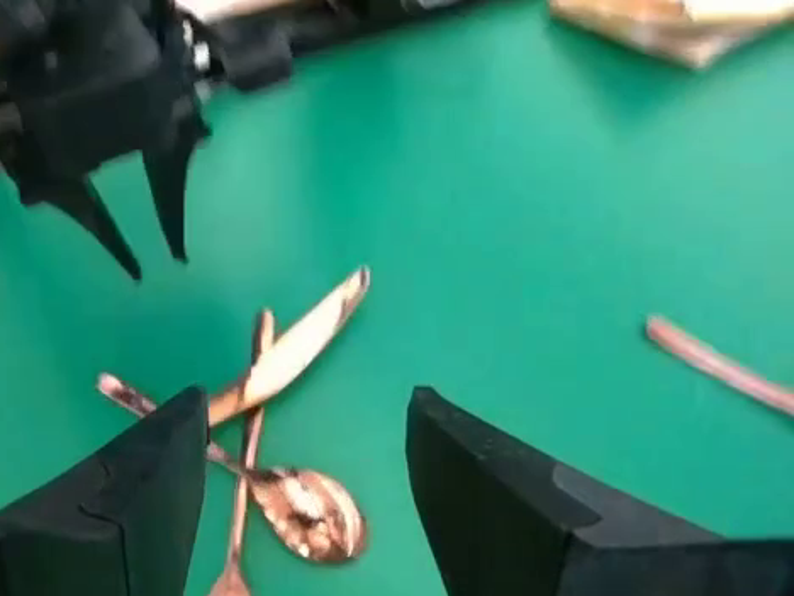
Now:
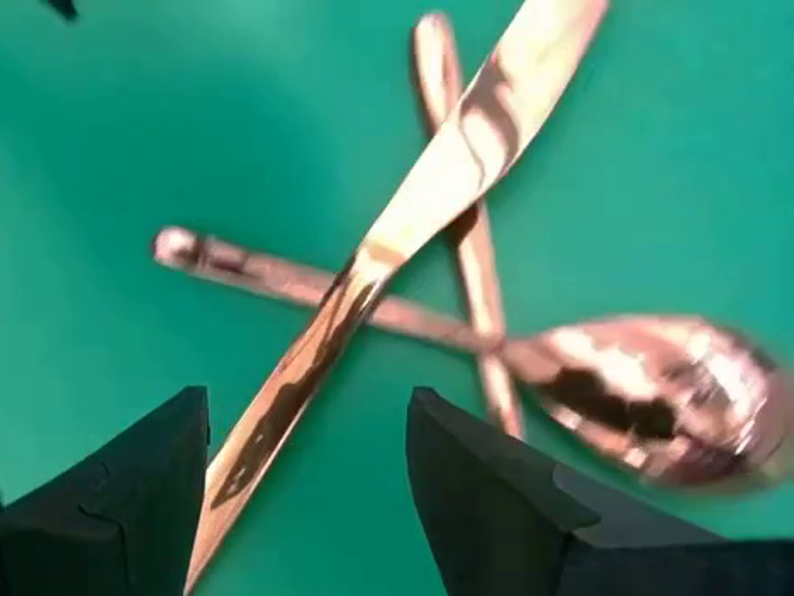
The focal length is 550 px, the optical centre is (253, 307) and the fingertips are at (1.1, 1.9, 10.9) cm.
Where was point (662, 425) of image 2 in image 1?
[319, 531]
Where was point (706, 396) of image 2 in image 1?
[339, 522]
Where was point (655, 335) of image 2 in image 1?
[322, 485]
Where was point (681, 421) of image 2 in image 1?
[329, 532]
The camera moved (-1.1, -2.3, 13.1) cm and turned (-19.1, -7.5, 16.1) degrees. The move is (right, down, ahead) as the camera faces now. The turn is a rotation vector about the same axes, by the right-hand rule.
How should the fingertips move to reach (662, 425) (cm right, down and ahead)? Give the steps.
Same point in image 1: (319, 531)
Lens distortion: small
Without the rotation = (319, 531) rotated by (19.1, 7.5, -16.1) degrees = (419, 307)
Disparity in x = 419 - 662 = -243 px
Pixels from centre = 419 - 253 = 166 px
Depth = (focal length · move right - pixels from centre · move ahead) / disparity = (550 · (-1.1) - 166 · 13.1) / (-243) = (-605 - 2174.6) / (-243) = -2779.6 / (-243) = 11.4 cm
Right of the camera = (x - centre x) · depth / focal length = (662 - 253) · 11.4 / 550 = 8.5 cm
Down from the camera = (y - centre y) · depth / focal length = (425 - 307) · 11.4 / 550 = 2.4 cm
Offset = (right, down, depth) - fingertips = (8.5, 2.4, 11.4) - (1.1, 1.9, 10.9) = (7.4, 0.5, 0.5) cm
Between the fingers? no
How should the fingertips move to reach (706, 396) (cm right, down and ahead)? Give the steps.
Same point in image 1: (339, 522)
Lens distortion: small
Without the rotation = (339, 522) rotated by (19.1, 7.5, -16.1) degrees = (437, 294)
Disparity in x = 437 - 706 = -269 px
Pixels from centre = 437 - 253 = 184 px
Depth = (focal length · move right - pixels from centre · move ahead) / disparity = (550 · (-1.1) - 184 · 13.1) / (-269) = (-605 - 2410.4) / (-269) = -3015.4 / (-269) = 11.2 cm
Right of the camera = (x - centre x) · depth / focal length = (706 - 253) · 11.2 / 550 = 9.2 cm
Down from the camera = (y - centre y) · depth / focal length = (396 - 307) · 11.2 / 550 = 1.8 cm
Offset = (right, down, depth) - fingertips = (9.2, 1.8, 11.2) - (1.1, 1.9, 10.9) = (8.1, -0.1, 0.3) cm
Between the fingers? no
